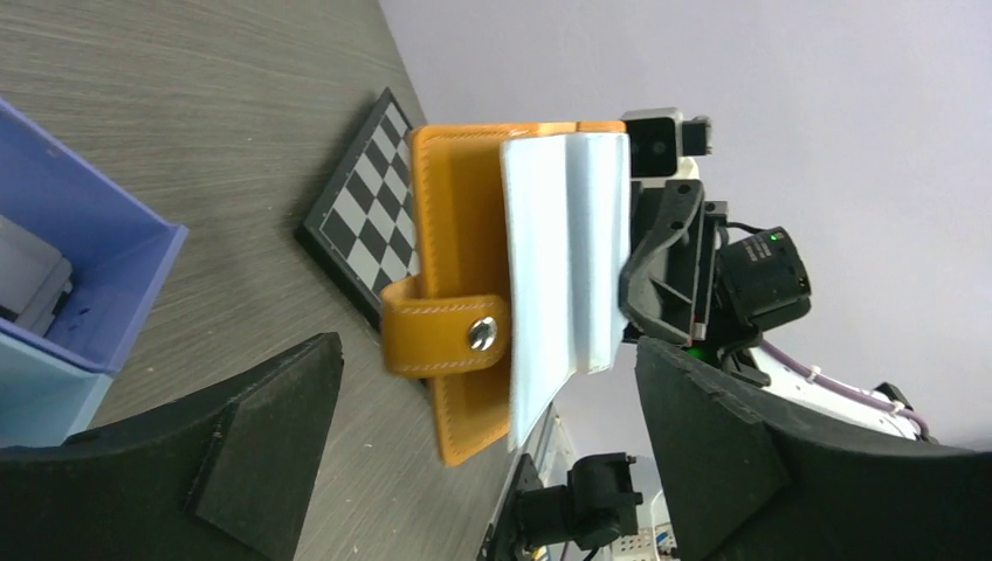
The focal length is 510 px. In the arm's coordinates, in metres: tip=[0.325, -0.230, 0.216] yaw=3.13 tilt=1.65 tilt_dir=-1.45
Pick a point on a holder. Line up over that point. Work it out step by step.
Holder: pixel (455, 233)
Going straight down, the gripper lands at: (485, 343)
Error right in the picture ~ -0.029 m
Error up in the picture ~ 0.015 m
Picture right, in the arm's axes = (cos(yaw), sin(yaw)) = (cos(3.13), sin(3.13)) = (-1.000, 0.012)
Picture up, in the arm's axes = (-sin(yaw), cos(yaw)) = (-0.012, -1.000)
Move = error right * picture right + error up * picture up = -0.029 * (-1.000, 0.012) + 0.015 * (-0.012, -1.000) = (0.029, -0.015) m
Target = tip + move = (0.325, -0.230) + (0.029, -0.015) = (0.354, -0.245) m
Length of the move = sqrt(0.029**2 + (-0.015)**2) = 0.033 m
Lined up before the move (within 0.02 m)? 0.033 >= 0.02, so no
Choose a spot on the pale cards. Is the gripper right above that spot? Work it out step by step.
Pale cards: pixel (562, 256)
Going straight down, the gripper lands at: (485, 343)
Error right in the picture ~ 0.015 m
Error up in the picture ~ 0.043 m
Picture right, in the arm's axes = (cos(yaw), sin(yaw)) = (cos(3.13), sin(3.13)) = (-1.000, 0.012)
Picture up, in the arm's axes = (-sin(yaw), cos(yaw)) = (-0.012, -1.000)
Move = error right * picture right + error up * picture up = 0.015 * (-1.000, 0.012) + 0.043 * (-0.012, -1.000) = (-0.016, -0.043) m
Target = tip + move = (0.325, -0.230) + (-0.016, -0.043) = (0.309, -0.273) m
Length of the move = sqrt((-0.016)**2 + (-0.043)**2) = 0.046 m
Lined up (within 0.02 m)? 0.046 >= 0.02, so no
